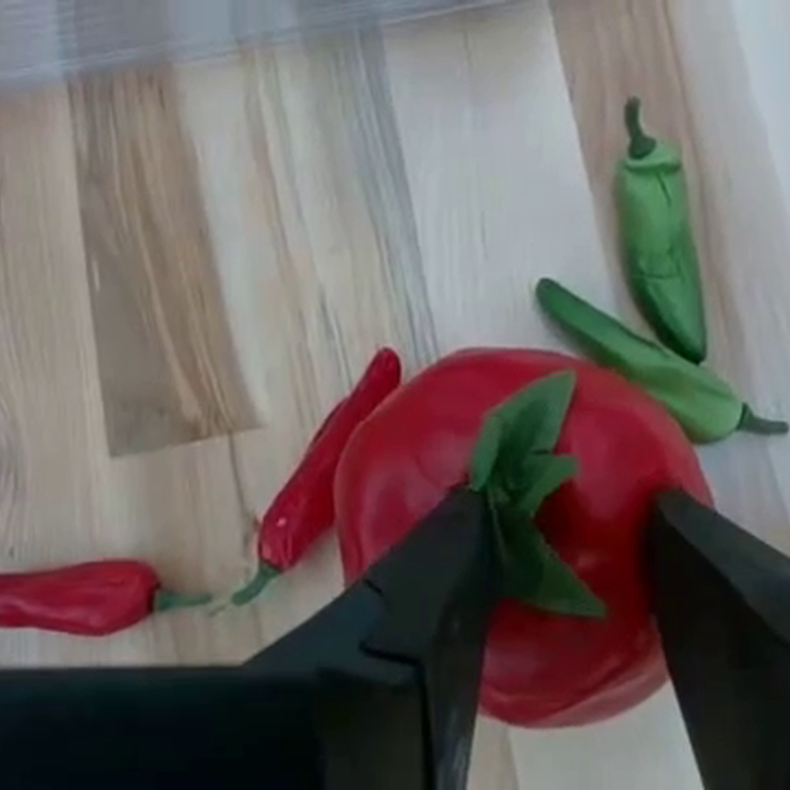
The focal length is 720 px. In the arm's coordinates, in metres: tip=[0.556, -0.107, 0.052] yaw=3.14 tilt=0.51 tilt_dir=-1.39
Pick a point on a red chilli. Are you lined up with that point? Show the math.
Red chilli: pixel (297, 523)
Where the gripper would land: (566, 520)
Offset right in the picture ≈ -0.059 m
Offset up in the picture ≈ -0.002 m
Picture right, in the arm's axes = (cos(yaw), sin(yaw)) = (cos(3.14), sin(3.14)) = (-1.000, 0.002)
Picture up, in the arm's axes = (-sin(yaw), cos(yaw)) = (-0.002, -1.000)
Move = offset right × picture right + offset up × picture up = -0.059 × (-1.000, 0.002) + (-0.002) × (-0.002, -1.000) = (0.059, 0.002) m
Goal = tip + move = (0.556, -0.107) + (0.059, 0.002) = (0.615, -0.105) m
Length of the move = √(0.059² + 0.002²) = 0.059 m
Lined up (within 0.02 m)? 0.059 ≥ 0.02, so no
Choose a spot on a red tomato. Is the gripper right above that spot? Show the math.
Red tomato: pixel (573, 668)
Where the gripper would land: (566, 520)
Offset right in the picture ≈ 0.001 m
Offset up in the picture ≈ -0.021 m
Picture right, in the arm's axes = (cos(yaw), sin(yaw)) = (cos(3.14), sin(3.14)) = (-1.000, 0.002)
Picture up, in the arm's axes = (-sin(yaw), cos(yaw)) = (-0.002, -1.000)
Move = offset right × picture right + offset up × picture up = 0.001 × (-1.000, 0.002) + (-0.021) × (-0.002, -1.000) = (-0.001, 0.021) m
Goal = tip + move = (0.556, -0.107) + (-0.001, 0.021) = (0.555, -0.086) m
Length of the move = √((-0.001)² + 0.021²) = 0.021 m
Lined up (within 0.02 m)? 0.021 ≥ 0.02, so no
